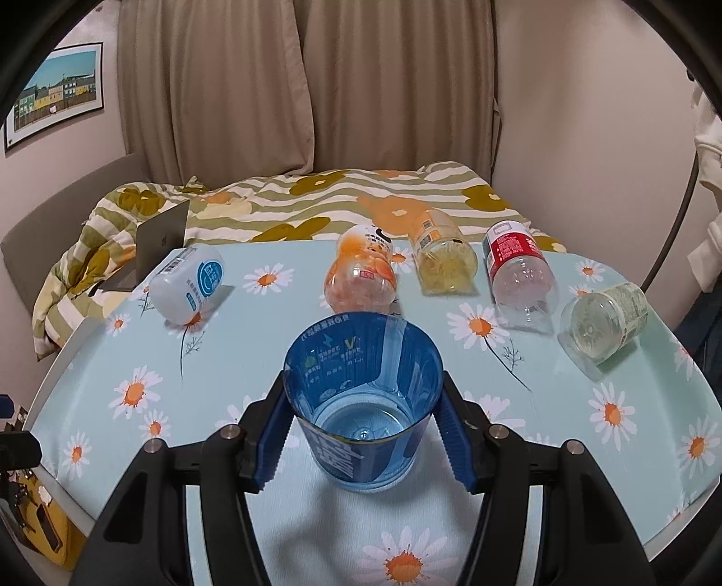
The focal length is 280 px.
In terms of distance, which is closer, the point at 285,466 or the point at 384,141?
the point at 285,466

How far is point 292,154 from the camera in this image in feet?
4.129

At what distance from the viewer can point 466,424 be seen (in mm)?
79

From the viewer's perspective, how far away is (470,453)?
0.068 metres

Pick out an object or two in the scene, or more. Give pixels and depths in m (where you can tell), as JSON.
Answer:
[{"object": "daisy-print table", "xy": [638, 466]}, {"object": "clear blue plastic cup", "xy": [363, 405]}, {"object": "clear jar", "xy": [602, 326]}, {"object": "laptop", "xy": [157, 245], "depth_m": 0.658}]

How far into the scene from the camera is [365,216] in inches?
31.77

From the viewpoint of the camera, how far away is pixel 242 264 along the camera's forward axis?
0.333 metres

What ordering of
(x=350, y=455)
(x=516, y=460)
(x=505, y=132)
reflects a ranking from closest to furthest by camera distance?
1. (x=516, y=460)
2. (x=350, y=455)
3. (x=505, y=132)

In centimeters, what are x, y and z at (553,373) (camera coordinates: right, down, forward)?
(16.5, 5.6, 19.3)

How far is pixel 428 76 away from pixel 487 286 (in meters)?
1.431

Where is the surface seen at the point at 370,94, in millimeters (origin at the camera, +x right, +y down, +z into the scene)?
(44, -1093, 1120)

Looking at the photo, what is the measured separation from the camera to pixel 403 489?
138 mm

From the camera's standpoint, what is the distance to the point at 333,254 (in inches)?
13.35

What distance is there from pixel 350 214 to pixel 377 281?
63.4 cm

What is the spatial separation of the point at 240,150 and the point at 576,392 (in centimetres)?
165.6

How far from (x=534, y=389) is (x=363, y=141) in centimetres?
147.6

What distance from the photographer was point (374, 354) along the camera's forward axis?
0.467 feet

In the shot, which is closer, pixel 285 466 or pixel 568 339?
pixel 285 466
